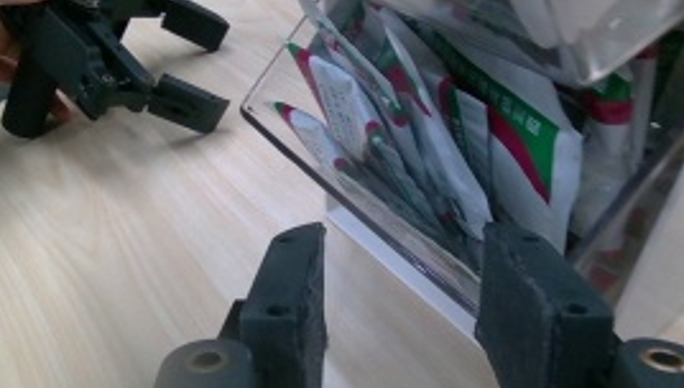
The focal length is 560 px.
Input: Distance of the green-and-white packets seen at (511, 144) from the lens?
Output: 13.4cm
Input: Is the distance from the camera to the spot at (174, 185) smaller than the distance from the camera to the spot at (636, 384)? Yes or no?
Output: no
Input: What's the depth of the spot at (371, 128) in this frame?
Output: 15.2cm
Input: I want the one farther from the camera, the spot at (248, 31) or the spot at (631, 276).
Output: the spot at (248, 31)
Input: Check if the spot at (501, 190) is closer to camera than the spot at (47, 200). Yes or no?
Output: yes
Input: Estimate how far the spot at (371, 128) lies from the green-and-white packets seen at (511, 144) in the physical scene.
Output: 3.8cm
